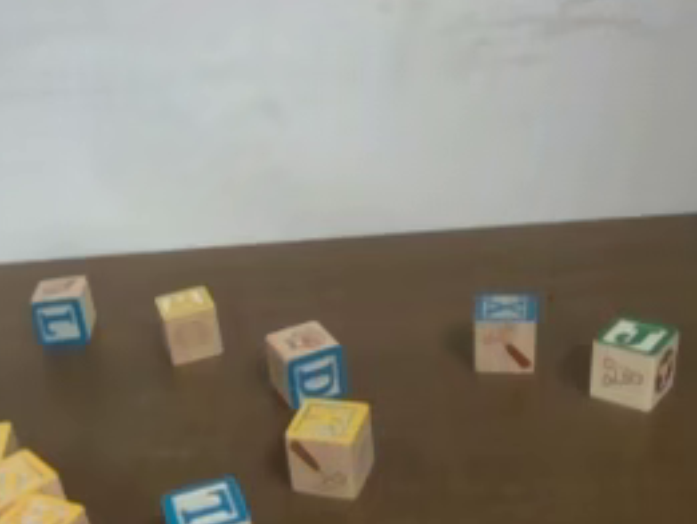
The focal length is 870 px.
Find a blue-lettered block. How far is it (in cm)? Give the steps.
Location: (65, 314)
Endpoints: (64, 279), (64, 346)
Apparent size = 346 − 279 = 67 px
True size ≈ 4.2 cm
Distance = focal length × true size ÷ apparent size = 870 × 4.2 ÷ 67 = 54.5 cm
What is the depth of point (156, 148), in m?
0.616
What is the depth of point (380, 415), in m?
0.434
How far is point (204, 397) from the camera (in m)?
0.468
